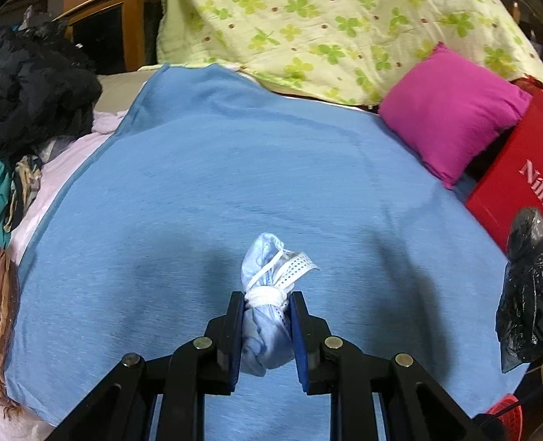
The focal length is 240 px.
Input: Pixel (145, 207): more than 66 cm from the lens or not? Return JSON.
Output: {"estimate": false}
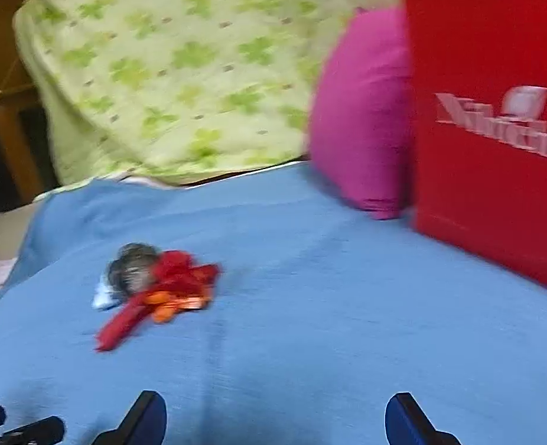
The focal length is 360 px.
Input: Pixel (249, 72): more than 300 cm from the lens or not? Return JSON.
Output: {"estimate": false}
